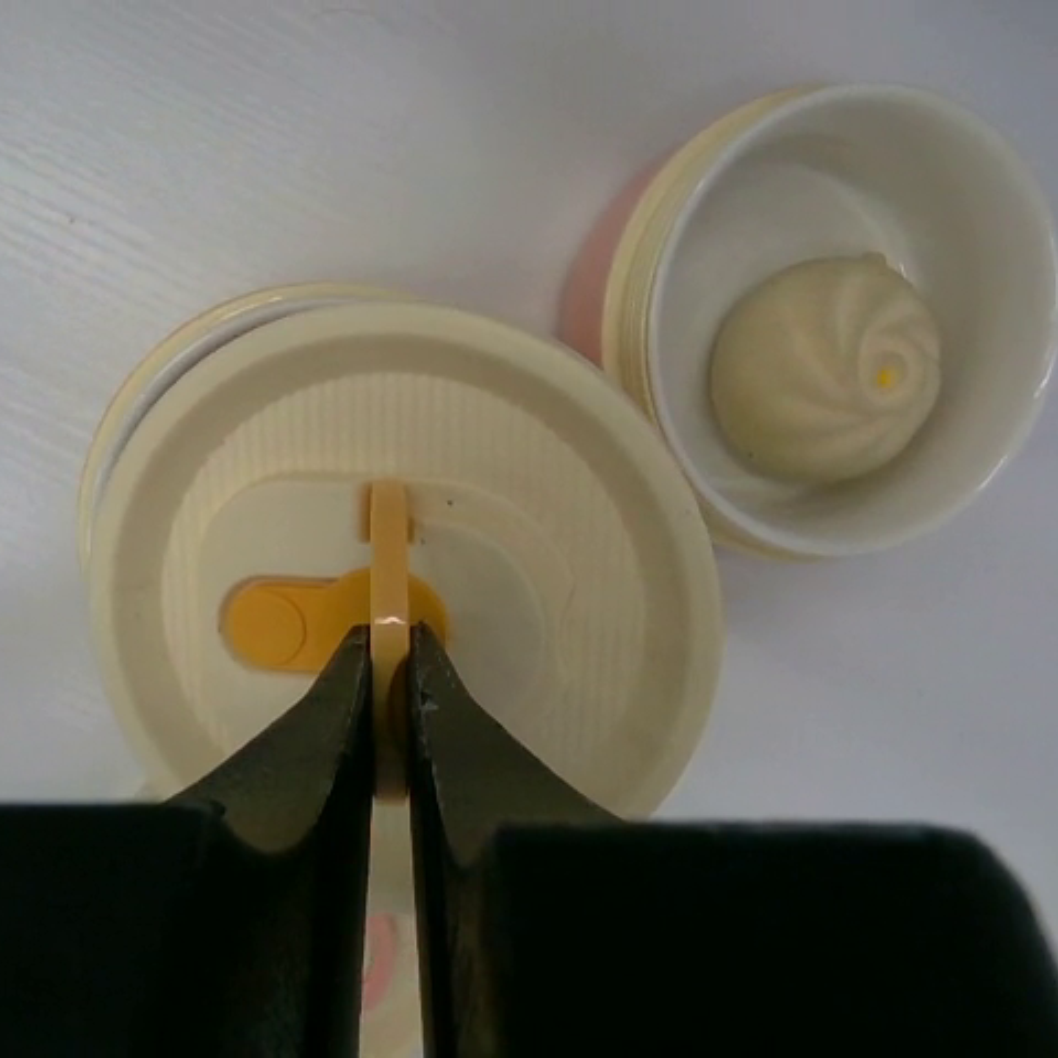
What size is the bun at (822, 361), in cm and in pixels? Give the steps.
Actual size ≈ 5.7 cm
Edge pixels: (814, 260), (833, 484)
Size in pixels = √((833 - 814)² + (484 - 260)²) = 225 px
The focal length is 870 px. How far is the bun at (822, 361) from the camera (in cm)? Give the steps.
Depth = focal length · actual size / size in pixels = 870 · 5.7 / 225 = 22.0 cm
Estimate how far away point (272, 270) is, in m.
0.23
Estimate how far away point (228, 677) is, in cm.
16.2
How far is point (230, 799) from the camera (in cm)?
8.1
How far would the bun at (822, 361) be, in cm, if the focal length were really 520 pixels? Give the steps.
Depth = focal length · actual size / size in pixels = 520 · 5.7 / 225 = 13.2 cm
